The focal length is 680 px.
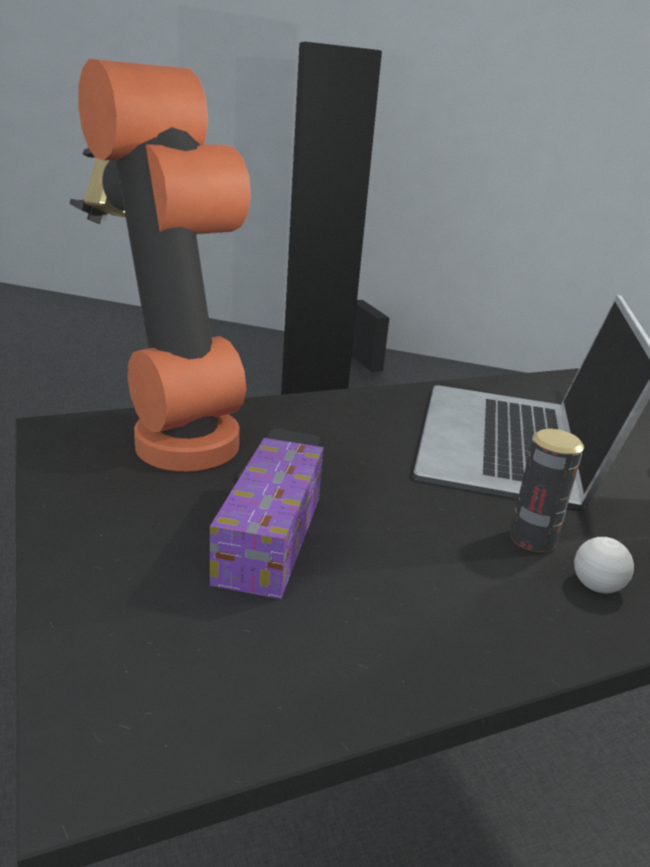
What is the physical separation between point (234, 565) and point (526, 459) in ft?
1.552

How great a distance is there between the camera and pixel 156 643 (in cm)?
59.9

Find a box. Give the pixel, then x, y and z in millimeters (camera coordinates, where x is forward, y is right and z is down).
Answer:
(266, 519), at (655, -57, 83)

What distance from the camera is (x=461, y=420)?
40.97 inches

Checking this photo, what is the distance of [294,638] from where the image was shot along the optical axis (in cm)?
61.7

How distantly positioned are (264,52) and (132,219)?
271.9cm

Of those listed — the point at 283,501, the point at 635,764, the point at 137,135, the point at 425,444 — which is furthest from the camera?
the point at 635,764

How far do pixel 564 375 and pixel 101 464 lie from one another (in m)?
0.865

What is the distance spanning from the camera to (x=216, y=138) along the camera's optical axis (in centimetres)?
330.7

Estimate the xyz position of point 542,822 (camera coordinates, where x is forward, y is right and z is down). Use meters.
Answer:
(1.235, 0.397, 0.709)

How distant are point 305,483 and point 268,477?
41mm

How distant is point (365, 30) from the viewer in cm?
292.8

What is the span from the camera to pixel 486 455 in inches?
37.08

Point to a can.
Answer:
(545, 489)

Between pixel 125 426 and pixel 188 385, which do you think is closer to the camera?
pixel 188 385

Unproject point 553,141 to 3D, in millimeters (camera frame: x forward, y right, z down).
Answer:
(2895, 978, -1246)

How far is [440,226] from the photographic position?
317.3cm

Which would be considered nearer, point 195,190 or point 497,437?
point 195,190

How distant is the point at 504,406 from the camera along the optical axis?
1.098 meters
